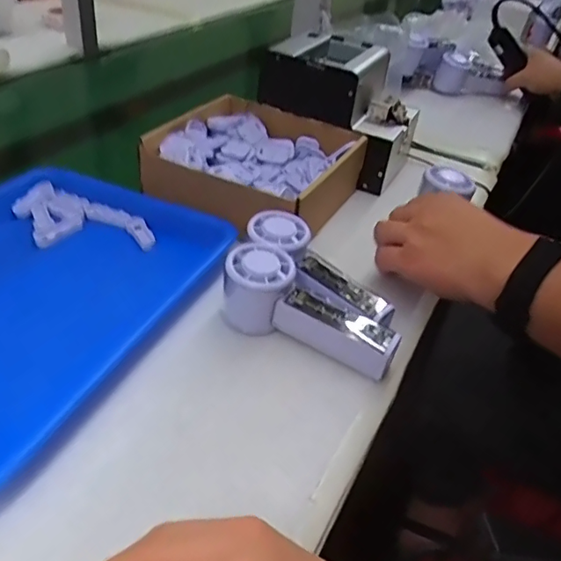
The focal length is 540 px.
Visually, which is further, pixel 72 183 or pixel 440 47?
pixel 440 47

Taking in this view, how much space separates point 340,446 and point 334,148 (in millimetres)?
415

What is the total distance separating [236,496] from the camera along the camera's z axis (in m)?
0.35

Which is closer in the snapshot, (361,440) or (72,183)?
(361,440)

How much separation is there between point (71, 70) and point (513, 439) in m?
0.98

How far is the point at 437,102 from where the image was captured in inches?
41.43

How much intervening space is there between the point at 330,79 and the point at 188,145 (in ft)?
0.63

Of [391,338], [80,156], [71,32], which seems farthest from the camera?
[80,156]

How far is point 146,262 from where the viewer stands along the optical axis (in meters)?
0.53

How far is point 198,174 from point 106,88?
2.084 feet

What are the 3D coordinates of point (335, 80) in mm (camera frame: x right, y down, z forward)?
(66, -238, 644)

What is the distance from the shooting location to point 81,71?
1037 mm

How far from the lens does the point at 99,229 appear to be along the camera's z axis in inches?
21.84

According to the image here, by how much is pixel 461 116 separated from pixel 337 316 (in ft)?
2.47

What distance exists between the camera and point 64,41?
3.306ft

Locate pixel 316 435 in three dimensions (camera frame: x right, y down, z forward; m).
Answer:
(0.026, 0.112, 0.391)

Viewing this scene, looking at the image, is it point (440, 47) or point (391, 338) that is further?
point (440, 47)

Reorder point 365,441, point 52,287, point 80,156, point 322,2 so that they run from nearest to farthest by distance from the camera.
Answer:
point 365,441, point 52,287, point 322,2, point 80,156

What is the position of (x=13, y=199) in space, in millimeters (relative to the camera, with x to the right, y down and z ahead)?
(-282, -86, 571)

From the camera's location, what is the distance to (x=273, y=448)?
379 millimetres

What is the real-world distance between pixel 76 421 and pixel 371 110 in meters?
0.52

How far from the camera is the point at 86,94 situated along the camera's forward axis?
41.79 inches

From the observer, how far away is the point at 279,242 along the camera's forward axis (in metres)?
0.48
